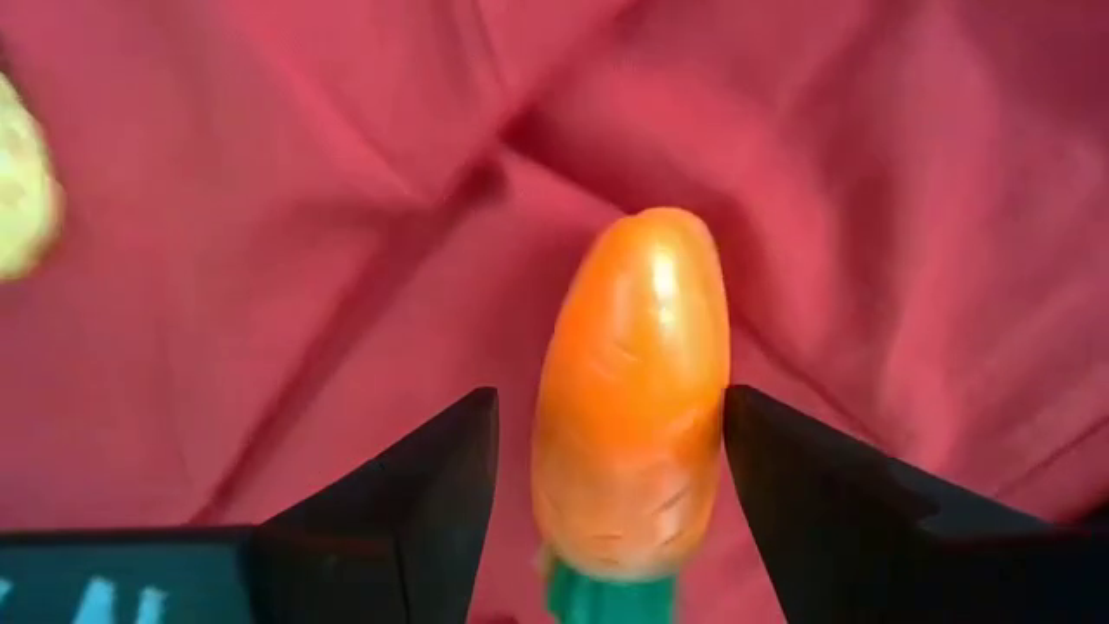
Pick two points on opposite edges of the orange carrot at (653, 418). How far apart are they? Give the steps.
Real size ≈ 3.5 cm
Opposite edges: (536, 408), (720, 425)
Size in the image = sqrt((720 - 536)^2 + (425 - 408)^2) = 185 px
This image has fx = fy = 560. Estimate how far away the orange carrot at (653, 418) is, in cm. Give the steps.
Depth = focal length * real size / size in the image = 560 * 3.5 / 185 = 10.6 cm
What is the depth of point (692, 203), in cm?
10.8
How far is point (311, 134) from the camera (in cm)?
10.2
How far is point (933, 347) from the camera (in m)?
0.111
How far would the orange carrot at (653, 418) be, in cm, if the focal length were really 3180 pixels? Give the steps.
Depth = focal length * real size / size in the image = 3180 * 3.5 / 185 = 60.2 cm
